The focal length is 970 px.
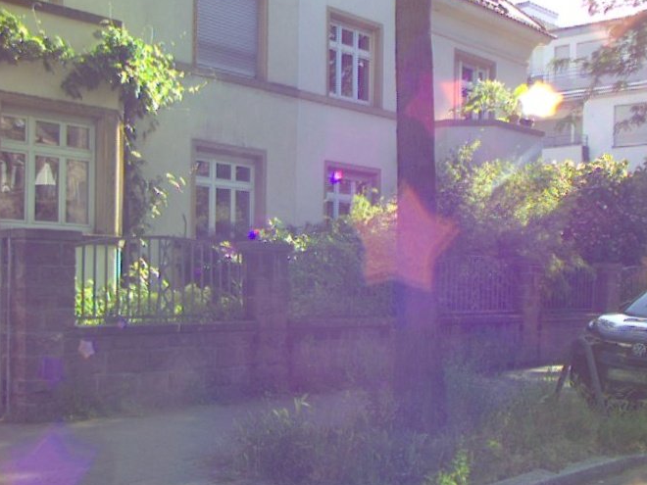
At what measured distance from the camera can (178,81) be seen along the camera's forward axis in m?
17.5

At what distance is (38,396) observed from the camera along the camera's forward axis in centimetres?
893

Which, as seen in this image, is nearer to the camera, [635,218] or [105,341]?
[105,341]

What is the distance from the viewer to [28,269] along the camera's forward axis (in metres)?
8.89

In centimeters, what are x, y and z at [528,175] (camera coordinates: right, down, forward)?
(443, -140, 2282)

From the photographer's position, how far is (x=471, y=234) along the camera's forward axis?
50.0 feet

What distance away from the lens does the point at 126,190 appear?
53.7 ft

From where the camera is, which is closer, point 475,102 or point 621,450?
point 621,450

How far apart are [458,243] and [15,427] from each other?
8549mm

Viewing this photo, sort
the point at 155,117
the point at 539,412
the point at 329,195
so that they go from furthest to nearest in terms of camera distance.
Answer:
the point at 329,195 → the point at 155,117 → the point at 539,412

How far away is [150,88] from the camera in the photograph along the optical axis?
15.2 metres

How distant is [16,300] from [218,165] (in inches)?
488

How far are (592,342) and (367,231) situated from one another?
149 inches

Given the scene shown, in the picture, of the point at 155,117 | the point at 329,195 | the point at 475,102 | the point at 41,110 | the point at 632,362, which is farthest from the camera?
the point at 475,102

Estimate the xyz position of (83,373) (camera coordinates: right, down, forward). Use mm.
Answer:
(-2371, 1246, 9346)

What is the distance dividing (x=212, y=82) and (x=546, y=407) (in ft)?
34.9

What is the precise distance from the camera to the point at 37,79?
13.5 metres

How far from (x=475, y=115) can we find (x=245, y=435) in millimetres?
17443

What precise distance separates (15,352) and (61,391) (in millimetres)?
580

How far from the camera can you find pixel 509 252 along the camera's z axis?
17696mm

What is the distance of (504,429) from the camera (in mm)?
8311

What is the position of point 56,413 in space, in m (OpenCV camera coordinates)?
(-2.54, 1.57, 8.95)

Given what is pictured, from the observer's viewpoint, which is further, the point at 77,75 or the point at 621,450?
the point at 77,75
